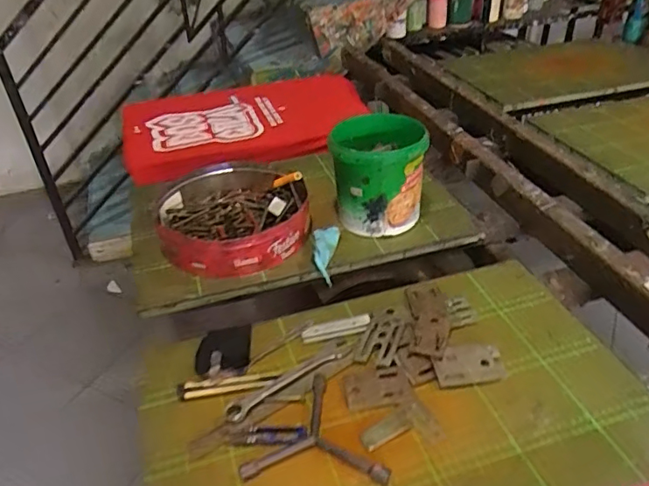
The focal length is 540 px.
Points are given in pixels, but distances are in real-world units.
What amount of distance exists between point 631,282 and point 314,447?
1.658 ft

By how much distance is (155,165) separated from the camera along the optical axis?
3.956 ft

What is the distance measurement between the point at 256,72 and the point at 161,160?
124.4 centimetres

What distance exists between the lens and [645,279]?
0.75 m

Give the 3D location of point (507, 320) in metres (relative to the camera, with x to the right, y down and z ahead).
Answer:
(0.261, 0.110, 0.765)

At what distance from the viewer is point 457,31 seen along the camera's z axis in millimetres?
2516

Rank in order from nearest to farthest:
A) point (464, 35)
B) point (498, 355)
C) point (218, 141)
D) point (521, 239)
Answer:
point (498, 355) → point (521, 239) → point (218, 141) → point (464, 35)

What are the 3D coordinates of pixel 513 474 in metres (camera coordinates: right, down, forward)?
(0.204, 0.249, 0.575)

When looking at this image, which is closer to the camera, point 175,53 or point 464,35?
point 175,53

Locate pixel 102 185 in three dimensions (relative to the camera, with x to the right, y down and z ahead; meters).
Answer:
(-1.077, -0.280, 2.621)

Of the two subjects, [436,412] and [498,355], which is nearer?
[436,412]

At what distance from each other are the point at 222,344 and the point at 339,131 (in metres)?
0.44

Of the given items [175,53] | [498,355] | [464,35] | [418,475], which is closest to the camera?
[418,475]

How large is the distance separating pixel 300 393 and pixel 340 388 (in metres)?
0.05

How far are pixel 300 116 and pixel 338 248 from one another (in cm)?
54.6

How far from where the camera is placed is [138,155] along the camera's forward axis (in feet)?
3.91

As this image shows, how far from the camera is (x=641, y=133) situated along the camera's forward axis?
121.8 cm

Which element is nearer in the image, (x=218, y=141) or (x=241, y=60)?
(x=218, y=141)

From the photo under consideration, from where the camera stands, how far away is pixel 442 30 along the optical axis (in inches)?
100.55

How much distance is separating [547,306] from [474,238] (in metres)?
0.19

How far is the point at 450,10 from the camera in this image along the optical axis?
8.042 ft

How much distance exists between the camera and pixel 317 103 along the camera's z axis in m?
1.37

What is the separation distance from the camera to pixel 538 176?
1.12 meters
